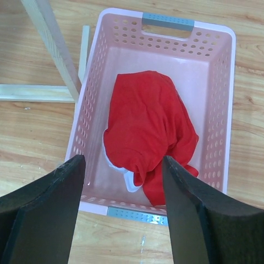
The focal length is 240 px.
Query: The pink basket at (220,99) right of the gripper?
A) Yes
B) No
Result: A) Yes
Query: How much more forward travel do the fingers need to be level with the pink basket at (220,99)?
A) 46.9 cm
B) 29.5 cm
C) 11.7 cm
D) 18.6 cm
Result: D) 18.6 cm
